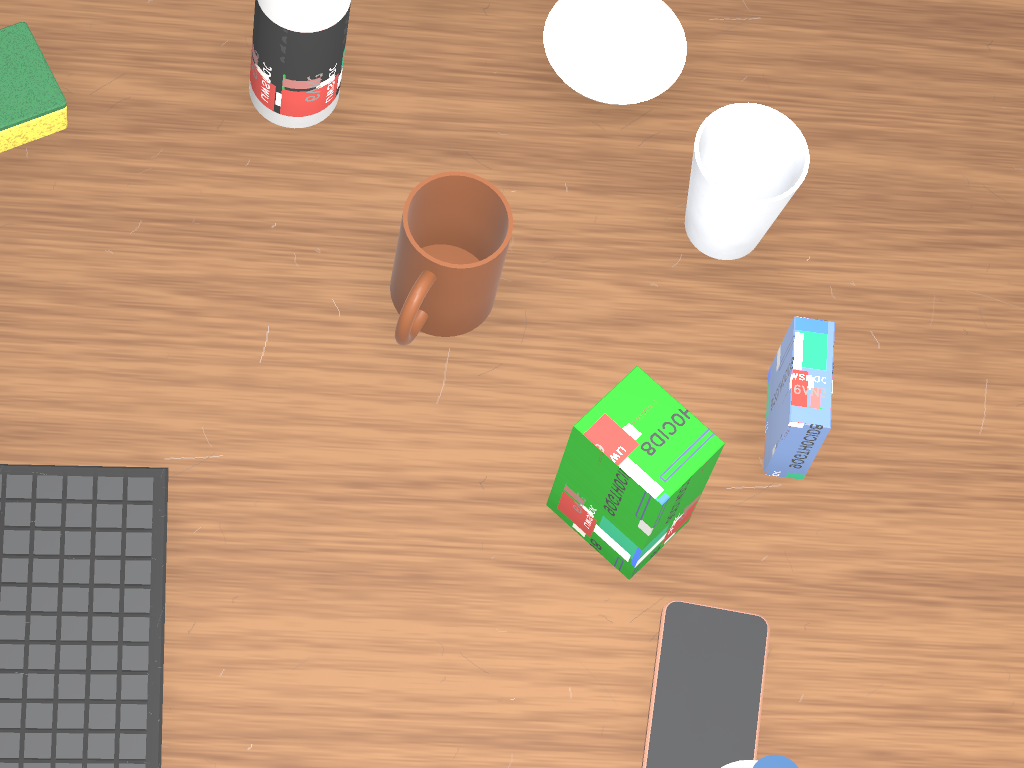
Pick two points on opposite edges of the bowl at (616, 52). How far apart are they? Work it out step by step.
Real size ≈ 10.0 cm
Edge pixels: (546, 52), (686, 52)
Apparent size = 686 − 546 = 140 px
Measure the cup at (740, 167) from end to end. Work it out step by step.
Real size ≈ 11.0 cm
Edge pixels: (690, 238), (780, 113)
Apparent size = √((780 − 690)² + (238 − 113)²) = 154 px
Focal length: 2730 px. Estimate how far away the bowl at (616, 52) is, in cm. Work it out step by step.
Distance from the camera = focal length × real size ÷ apparent size = 2730 × 10.0 ÷ 140 = 195.0 cm
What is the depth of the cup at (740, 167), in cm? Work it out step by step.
Distance from the camera = focal length × real size ÷ apparent size = 2730 × 11.0 ÷ 154 = 195.0 cm
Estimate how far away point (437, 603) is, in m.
1.743
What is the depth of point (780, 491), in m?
1.809
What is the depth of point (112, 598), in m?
1.700
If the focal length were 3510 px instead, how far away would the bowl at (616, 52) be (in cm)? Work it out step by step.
Distance from the camera = focal length × real size ÷ apparent size = 3510 × 10.0 ÷ 140 = 250.7 cm
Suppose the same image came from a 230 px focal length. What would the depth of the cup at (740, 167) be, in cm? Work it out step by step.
Distance from the camera = focal length × real size ÷ apparent size = 230 × 11.0 ÷ 154 = 16.4 cm
